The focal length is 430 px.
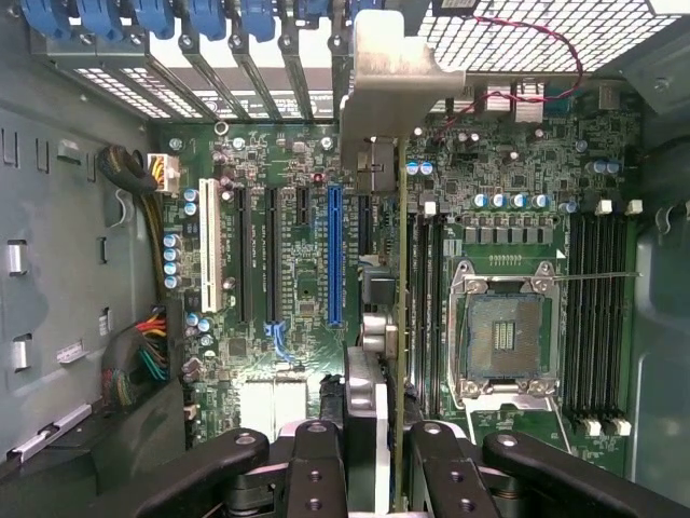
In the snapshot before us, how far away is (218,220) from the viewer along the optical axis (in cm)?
28.0

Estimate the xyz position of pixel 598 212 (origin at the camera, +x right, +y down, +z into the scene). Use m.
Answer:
(0.164, -0.033, 0.272)

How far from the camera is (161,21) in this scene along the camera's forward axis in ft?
0.523

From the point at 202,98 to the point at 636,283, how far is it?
0.303 meters

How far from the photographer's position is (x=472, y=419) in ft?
0.960

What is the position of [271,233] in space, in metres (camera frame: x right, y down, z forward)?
(-0.047, -0.020, 0.276)

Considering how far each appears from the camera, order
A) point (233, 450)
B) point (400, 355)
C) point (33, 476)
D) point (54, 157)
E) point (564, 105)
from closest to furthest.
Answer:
point (233, 450)
point (400, 355)
point (33, 476)
point (54, 157)
point (564, 105)

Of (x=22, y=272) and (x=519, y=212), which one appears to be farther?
(x=519, y=212)

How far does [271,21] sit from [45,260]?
13.9 centimetres

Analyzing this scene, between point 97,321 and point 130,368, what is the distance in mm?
31

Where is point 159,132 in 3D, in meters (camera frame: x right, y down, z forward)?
(-0.122, -0.087, 0.278)

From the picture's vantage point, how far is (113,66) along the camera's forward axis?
0.597 ft

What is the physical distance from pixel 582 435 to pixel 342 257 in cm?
21.0

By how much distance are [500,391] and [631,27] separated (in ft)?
0.711

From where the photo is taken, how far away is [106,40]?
167 mm

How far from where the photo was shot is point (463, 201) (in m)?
0.284

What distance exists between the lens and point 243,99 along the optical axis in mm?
236

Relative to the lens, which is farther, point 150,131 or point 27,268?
point 150,131

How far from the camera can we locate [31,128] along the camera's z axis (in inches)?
6.83

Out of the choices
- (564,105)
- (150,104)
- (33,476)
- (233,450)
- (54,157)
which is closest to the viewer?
(233,450)

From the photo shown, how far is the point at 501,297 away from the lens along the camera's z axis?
0.940 feet

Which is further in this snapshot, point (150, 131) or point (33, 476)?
point (150, 131)
